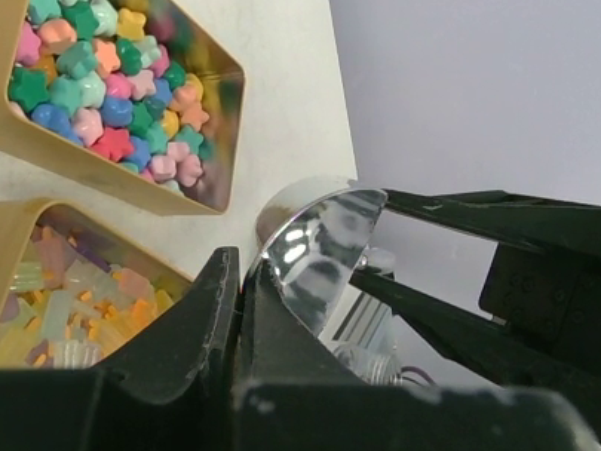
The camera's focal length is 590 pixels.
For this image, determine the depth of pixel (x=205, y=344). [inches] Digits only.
3.5
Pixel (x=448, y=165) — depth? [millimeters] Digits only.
785
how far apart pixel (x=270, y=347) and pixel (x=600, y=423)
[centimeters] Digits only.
18.3
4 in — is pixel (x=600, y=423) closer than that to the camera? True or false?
False
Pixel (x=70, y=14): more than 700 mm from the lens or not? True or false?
False
